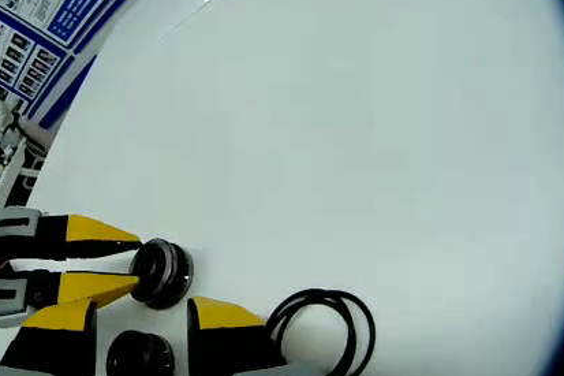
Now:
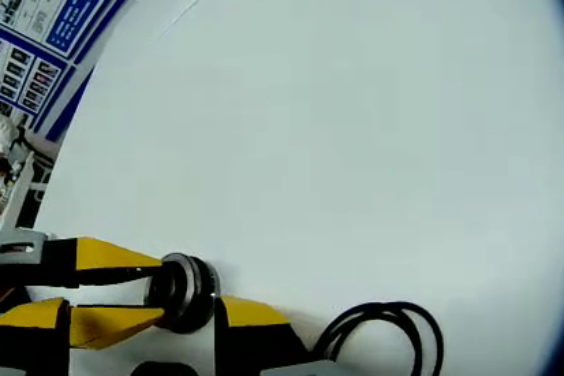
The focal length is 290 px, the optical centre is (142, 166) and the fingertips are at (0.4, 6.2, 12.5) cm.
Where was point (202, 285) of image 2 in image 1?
[178, 268]
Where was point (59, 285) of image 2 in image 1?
[49, 257]
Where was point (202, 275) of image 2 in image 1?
[179, 259]
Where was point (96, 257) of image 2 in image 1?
[84, 231]
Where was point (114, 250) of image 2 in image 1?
[100, 227]
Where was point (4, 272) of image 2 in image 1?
[2, 244]
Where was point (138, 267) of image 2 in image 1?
[119, 240]
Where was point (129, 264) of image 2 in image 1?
[112, 238]
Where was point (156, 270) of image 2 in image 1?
[136, 245]
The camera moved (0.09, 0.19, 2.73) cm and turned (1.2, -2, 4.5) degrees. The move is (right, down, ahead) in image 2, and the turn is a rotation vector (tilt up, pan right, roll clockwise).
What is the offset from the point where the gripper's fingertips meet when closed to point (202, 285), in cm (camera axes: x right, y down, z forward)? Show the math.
In image 1: (178, 268)
Lens distortion: too large to triangulate
Depth ≈ 12.7 cm
Right of the camera ≈ 2.8 cm
Down from the camera ≈ 5.6 cm
From the fingertips = (right, down, depth) − fingertips = (2.8, 5.6, 12.7) − (0.4, 6.2, 12.5) = (2.4, -0.6, 0.2) cm
If I closed now, would that point be between the fingertips? maybe
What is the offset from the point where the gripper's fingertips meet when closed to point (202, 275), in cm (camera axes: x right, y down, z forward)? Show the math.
In image 1: (179, 259)
Lens distortion: too large to triangulate
Depth ≈ 13.1 cm
Right of the camera ≈ 2.9 cm
Down from the camera ≈ 5.3 cm
From the fingertips = (right, down, depth) − fingertips = (2.9, 5.3, 13.1) − (0.4, 6.2, 12.5) = (2.5, -0.9, 0.6) cm
If I closed now, would that point be between the fingertips? maybe
